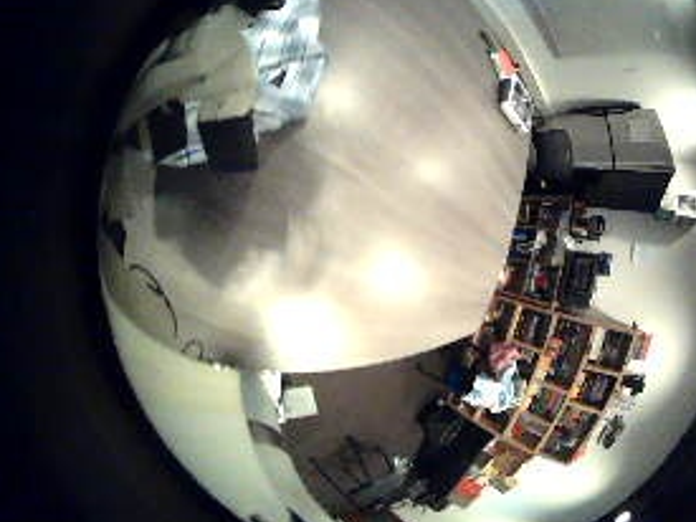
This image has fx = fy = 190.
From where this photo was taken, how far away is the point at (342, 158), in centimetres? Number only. 25.5
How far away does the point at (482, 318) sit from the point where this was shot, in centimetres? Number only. 45.2
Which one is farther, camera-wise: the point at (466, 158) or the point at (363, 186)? point at (466, 158)
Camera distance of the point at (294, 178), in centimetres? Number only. 24.5
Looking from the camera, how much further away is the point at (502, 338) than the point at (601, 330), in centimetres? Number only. 100.8
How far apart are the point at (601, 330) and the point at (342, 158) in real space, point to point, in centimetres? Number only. 205.1
